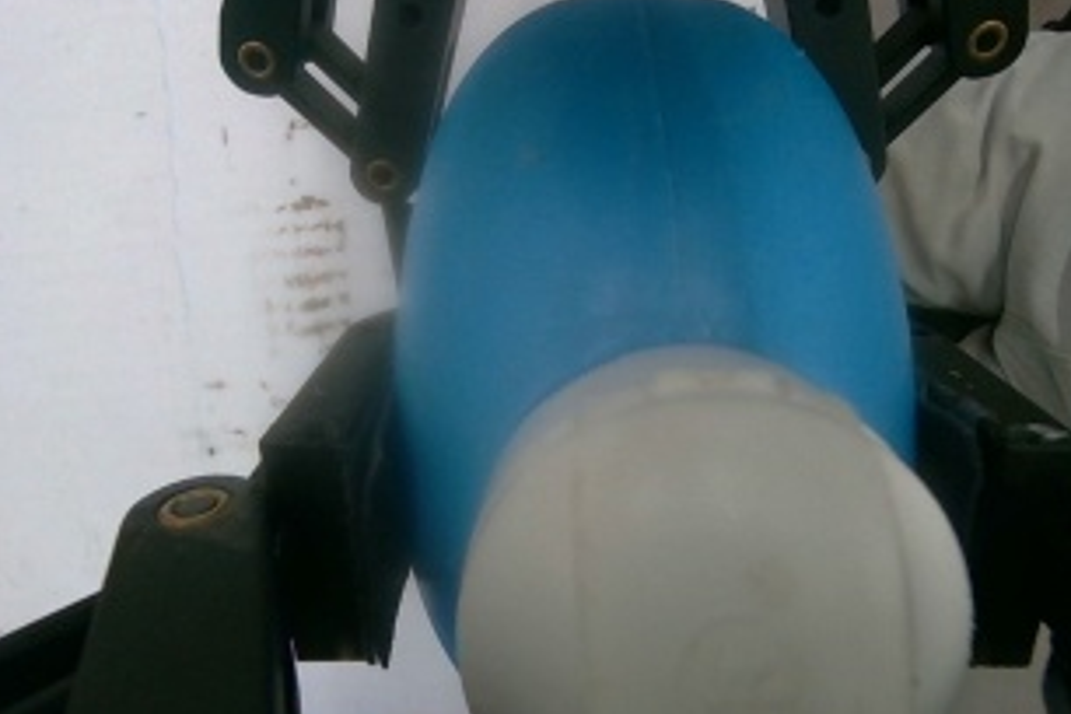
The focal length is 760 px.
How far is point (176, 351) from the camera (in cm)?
34.9
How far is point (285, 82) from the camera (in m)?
0.102
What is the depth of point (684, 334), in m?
0.064
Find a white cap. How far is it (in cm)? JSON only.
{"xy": [715, 603], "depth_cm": 4.9}
